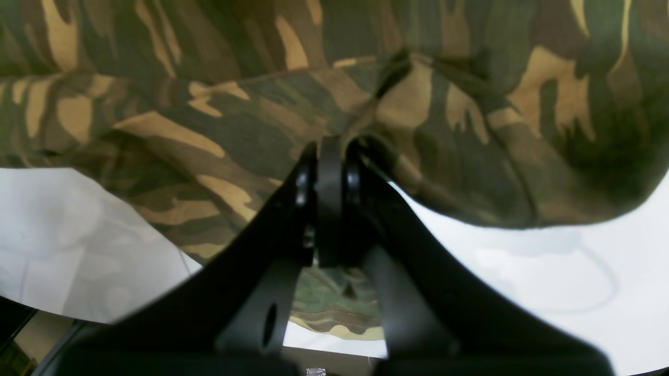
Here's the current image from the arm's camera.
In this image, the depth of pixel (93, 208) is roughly 18.5 cm.
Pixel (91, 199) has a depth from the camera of 17.9 cm.
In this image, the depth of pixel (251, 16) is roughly 11.2 cm.
